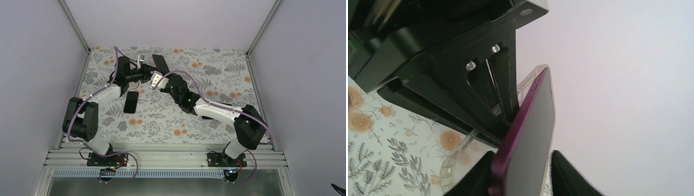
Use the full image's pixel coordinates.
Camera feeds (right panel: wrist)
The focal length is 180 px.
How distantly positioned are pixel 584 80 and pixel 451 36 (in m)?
0.440

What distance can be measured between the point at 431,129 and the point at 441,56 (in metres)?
0.302

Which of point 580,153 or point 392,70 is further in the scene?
point 580,153

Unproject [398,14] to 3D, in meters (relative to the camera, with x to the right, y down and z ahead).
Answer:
(-0.043, -0.029, 0.060)

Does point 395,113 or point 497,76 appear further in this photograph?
point 395,113

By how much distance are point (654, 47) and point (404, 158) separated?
53.2cm

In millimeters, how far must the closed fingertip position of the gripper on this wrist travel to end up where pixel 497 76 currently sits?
53

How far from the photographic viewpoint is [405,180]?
0.256 metres

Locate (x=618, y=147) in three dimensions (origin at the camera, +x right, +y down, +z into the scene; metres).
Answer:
(0.252, 0.125, 0.455)

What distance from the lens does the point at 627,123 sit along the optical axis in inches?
17.12

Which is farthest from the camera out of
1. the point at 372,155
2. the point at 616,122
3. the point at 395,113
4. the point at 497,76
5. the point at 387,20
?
the point at 616,122

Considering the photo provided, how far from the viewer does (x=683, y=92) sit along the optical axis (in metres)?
0.376

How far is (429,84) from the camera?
67 millimetres

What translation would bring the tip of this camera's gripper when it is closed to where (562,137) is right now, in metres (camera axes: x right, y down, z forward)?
(0.119, 0.080, 0.426)

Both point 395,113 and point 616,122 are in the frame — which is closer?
point 395,113

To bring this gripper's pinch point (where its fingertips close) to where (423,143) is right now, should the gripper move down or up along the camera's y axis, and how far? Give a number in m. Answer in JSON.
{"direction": "down", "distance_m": 0.042}

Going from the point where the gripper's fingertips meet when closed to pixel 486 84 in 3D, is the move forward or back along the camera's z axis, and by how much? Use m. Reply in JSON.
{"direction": "forward", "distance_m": 0.025}

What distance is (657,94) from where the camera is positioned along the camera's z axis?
39.6 cm

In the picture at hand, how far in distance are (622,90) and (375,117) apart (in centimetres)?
50.0

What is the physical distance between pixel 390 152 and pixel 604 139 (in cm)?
46.7

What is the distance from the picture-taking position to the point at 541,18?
19.13 inches

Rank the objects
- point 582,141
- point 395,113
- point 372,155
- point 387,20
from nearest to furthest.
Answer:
point 387,20
point 372,155
point 395,113
point 582,141

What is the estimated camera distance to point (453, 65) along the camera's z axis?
0.070m

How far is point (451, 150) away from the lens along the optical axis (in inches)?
13.22

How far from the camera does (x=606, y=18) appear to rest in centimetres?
41.5

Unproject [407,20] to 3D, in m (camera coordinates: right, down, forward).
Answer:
(-0.043, -0.029, 0.064)

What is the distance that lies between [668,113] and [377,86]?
51.0 centimetres
